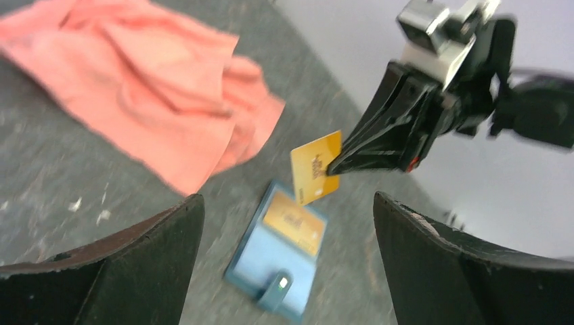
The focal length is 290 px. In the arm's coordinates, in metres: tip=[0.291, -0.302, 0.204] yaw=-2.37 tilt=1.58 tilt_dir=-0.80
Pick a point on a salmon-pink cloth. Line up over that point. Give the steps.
Salmon-pink cloth: pixel (140, 70)
Going straight down, the gripper lands at: (176, 296)
Gap right in the image: about -0.108 m
Gap up in the image: about 0.210 m
Image right, in the arm's axes = (cos(yaw), sin(yaw)) = (cos(-2.37), sin(-2.37)) = (-0.717, -0.697)
Image up, in the arm's axes = (-sin(yaw), cos(yaw)) = (0.697, -0.717)
Move = gap right * image right + gap up * image up = -0.108 * (-0.717, -0.697) + 0.210 * (0.697, -0.717) = (0.224, -0.075) m
New position = tip + move = (0.291, -0.302) + (0.224, -0.075) = (0.515, -0.377) m
Length of the move = sqrt(0.224^2 + (-0.075)^2) = 0.236 m
Already lined up (within 0.02 m)? 0.236 >= 0.02, so no
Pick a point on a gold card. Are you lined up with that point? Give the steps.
Gold card: pixel (288, 218)
Going straight down, the gripper lands at: (176, 296)
Gap right in the image: about 0.117 m
Gap up in the image: about 0.113 m
Image right, in the arm's axes = (cos(yaw), sin(yaw)) = (cos(-2.37), sin(-2.37)) = (-0.717, -0.697)
Image up, in the arm's axes = (-sin(yaw), cos(yaw)) = (0.697, -0.717)
Move = gap right * image right + gap up * image up = 0.117 * (-0.717, -0.697) + 0.113 * (0.697, -0.717) = (-0.005, -0.163) m
New position = tip + move = (0.291, -0.302) + (-0.005, -0.163) = (0.286, -0.465) m
Length of the move = sqrt((-0.005)^2 + (-0.163)^2) = 0.163 m
Lined up (within 0.02 m)? 0.163 >= 0.02, so no
